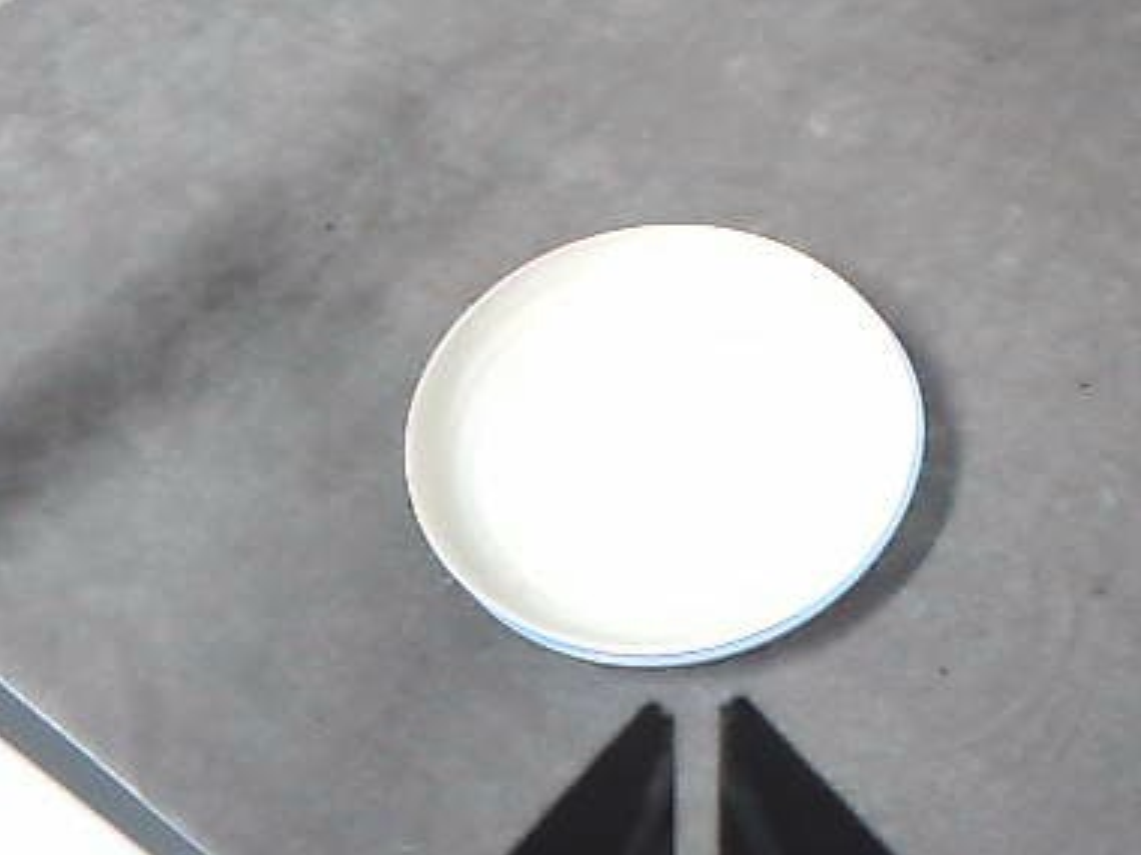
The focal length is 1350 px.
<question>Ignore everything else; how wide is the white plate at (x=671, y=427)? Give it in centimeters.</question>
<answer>19.8 centimeters</answer>
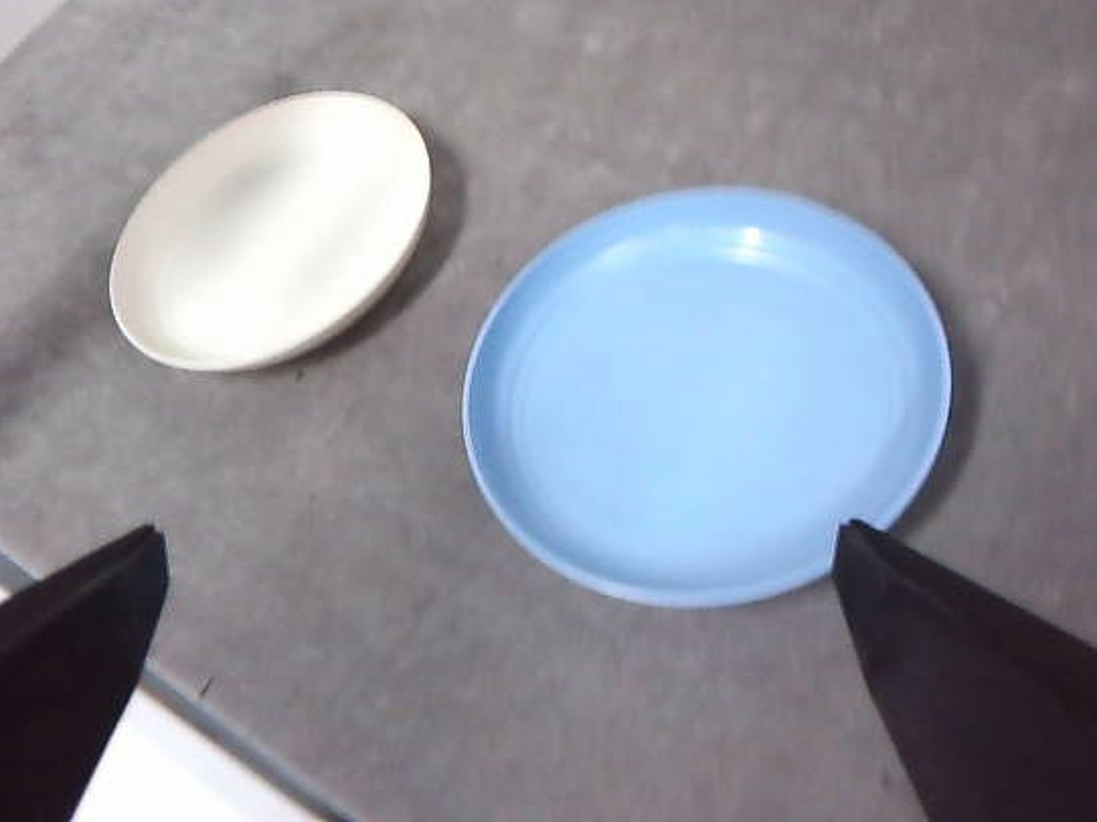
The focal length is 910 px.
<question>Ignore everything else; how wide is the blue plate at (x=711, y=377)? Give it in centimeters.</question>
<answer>19.7 centimeters</answer>
